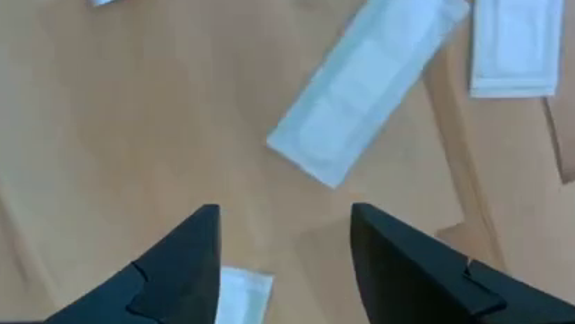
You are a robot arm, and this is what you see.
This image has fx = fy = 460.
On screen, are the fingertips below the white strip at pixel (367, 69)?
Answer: Yes.
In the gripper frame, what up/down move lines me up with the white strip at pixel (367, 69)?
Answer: Move 23 millimetres up.
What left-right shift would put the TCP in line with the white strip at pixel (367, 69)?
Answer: 34 millimetres right, approximately.
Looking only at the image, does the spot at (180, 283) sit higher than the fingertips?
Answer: No.
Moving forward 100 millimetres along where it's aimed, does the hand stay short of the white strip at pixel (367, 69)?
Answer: no
